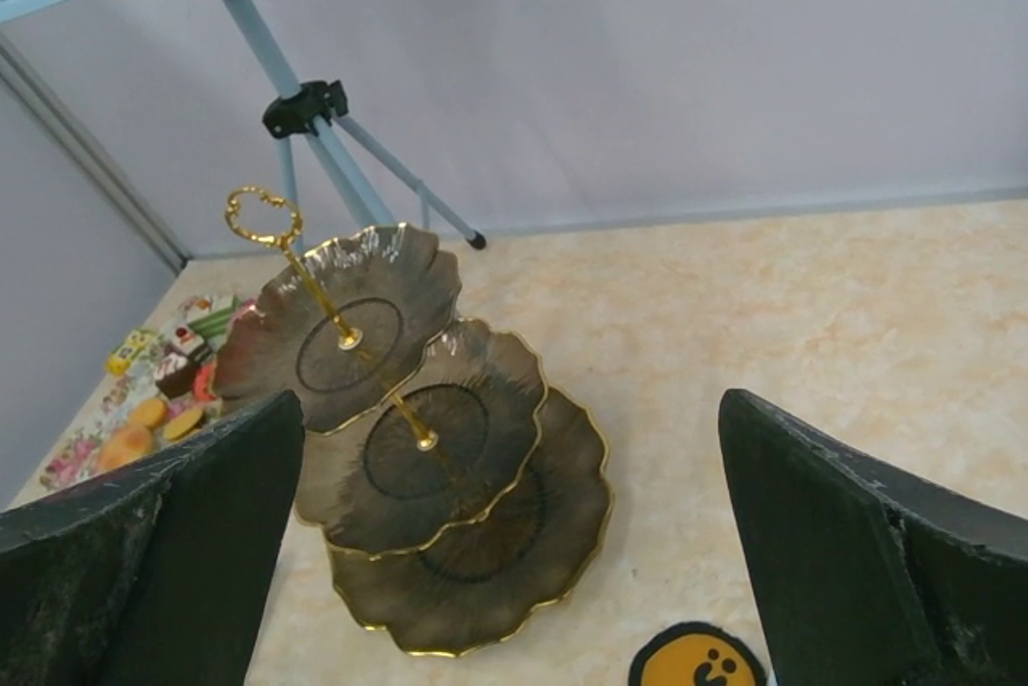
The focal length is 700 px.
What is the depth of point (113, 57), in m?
0.823
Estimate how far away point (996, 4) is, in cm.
57.9
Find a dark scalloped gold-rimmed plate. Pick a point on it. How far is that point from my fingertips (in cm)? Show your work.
Where the fingertips would meet: at (510, 401), depth ~ 14.9 cm
Dark scalloped gold-rimmed plate: at (450, 596), depth ~ 54.1 cm
Ahead = object depth - fingertip depth = 54.1 - 14.9 = 39.2 cm
Right of the fingertips ~ -5.7 cm
Down from the fingertips ~ 20.7 cm
Straight-line distance = sqrt(ahead**2 + right**2 + down**2) = sqrt(39.2**2 + (-5.7)**2 + 20.7**2) = 44.7 cm
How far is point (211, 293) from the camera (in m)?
0.967
